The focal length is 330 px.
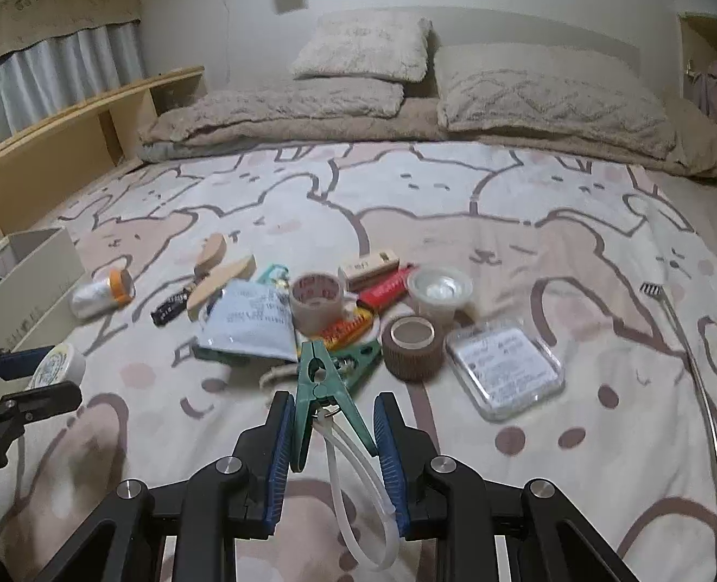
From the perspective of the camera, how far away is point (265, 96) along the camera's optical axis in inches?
31.16

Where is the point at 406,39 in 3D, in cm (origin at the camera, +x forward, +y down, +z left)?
(75.6, -72.2, -14.9)

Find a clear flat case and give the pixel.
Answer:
(505, 368)

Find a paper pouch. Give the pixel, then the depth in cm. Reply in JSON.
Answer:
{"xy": [251, 323], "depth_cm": 22.9}

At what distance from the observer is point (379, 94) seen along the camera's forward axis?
75.3 centimetres

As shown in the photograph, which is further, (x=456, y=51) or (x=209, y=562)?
(x=456, y=51)

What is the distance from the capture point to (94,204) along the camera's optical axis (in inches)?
27.10

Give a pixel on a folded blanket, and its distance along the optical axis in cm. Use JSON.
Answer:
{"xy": [288, 106], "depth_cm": 77.6}

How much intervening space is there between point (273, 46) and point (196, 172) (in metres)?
0.720

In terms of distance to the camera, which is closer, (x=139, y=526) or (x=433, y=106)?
(x=139, y=526)

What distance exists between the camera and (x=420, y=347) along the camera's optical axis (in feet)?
0.692

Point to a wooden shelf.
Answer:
(61, 160)

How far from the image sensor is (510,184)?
1.551 ft

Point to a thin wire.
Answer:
(702, 388)

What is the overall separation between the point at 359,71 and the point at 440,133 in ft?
1.047

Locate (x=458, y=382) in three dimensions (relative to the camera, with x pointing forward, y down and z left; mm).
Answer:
(211, 60, -68)

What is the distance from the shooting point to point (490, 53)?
2.353 feet

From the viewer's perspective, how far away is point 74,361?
14.5 cm

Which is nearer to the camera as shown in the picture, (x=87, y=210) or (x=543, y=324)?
(x=543, y=324)

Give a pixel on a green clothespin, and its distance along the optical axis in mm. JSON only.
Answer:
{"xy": [318, 390], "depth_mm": 116}

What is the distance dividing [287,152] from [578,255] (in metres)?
0.624

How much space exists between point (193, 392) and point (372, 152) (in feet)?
1.828

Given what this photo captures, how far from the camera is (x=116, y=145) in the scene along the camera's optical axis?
3.273ft
